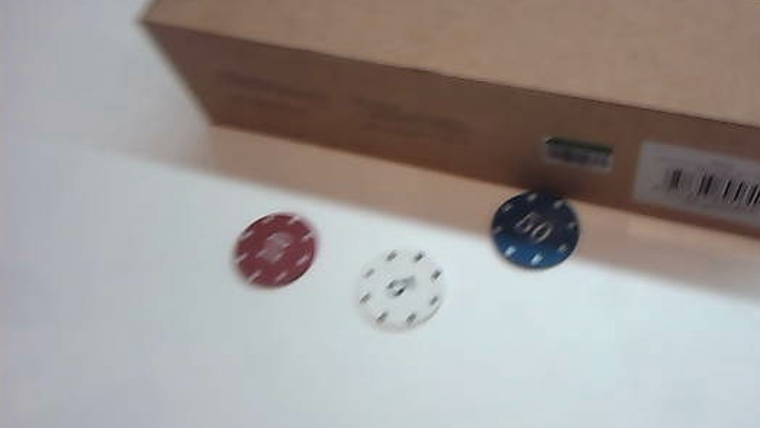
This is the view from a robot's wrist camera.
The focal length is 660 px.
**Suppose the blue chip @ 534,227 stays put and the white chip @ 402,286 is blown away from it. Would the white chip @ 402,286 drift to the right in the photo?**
No.

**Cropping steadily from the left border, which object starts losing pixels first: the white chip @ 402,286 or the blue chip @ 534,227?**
The white chip.

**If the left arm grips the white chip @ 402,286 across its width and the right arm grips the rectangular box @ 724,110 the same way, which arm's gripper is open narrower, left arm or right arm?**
Left arm.

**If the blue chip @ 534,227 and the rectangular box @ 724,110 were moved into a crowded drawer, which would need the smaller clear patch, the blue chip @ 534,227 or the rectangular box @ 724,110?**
The blue chip.

